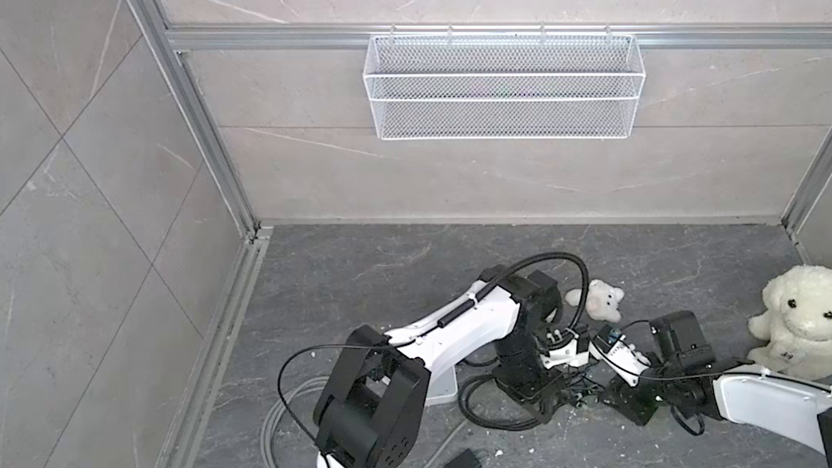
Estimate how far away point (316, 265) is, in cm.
116.3
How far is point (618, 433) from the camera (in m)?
0.94
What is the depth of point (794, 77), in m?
1.02
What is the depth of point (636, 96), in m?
0.90
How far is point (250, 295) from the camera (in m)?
1.12
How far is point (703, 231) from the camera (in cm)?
123.2
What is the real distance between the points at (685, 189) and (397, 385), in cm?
87.5
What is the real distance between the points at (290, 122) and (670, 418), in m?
0.85
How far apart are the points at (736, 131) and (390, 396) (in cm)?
88.3
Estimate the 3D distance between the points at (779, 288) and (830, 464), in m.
0.45
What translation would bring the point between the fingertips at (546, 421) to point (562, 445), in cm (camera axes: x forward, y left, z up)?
3.7, -3.0, -4.9
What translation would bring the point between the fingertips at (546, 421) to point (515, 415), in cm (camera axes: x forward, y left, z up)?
6.8, 4.6, -0.7
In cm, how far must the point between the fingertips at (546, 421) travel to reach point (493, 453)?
10.3
